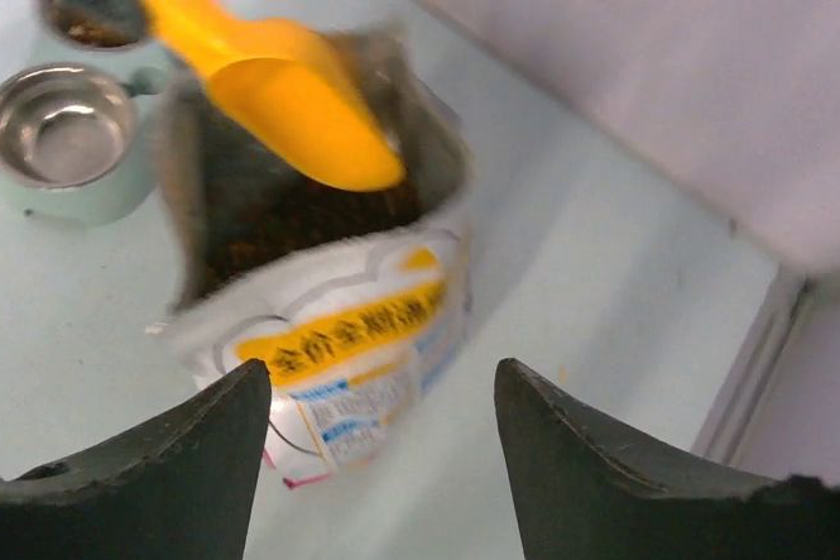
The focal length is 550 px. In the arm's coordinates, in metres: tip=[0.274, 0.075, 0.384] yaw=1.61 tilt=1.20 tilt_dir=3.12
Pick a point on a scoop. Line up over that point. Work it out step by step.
Scoop: at (268, 66)
Where the gripper would land: (337, 432)
Gap right in the picture ≈ -0.042 m
Gap up in the picture ≈ 0.147 m
Picture right, in the arm's axes = (cos(yaw), sin(yaw)) = (cos(1.61), sin(1.61)) = (-0.039, 0.999)
Picture up, in the arm's axes = (-sin(yaw), cos(yaw)) = (-0.999, -0.039)
Move = gap right · picture right + gap up · picture up = -0.042 · (-0.039, 0.999) + 0.147 · (-0.999, -0.039) = (-0.145, -0.048) m
New position = tip + move = (0.274, 0.075) + (-0.145, -0.048) = (0.129, 0.027) m
Length of the move = √((-0.145)² + (-0.048)²) = 0.153 m
Lined up already (within 0.02 m)? 0.153 ≥ 0.02, so no
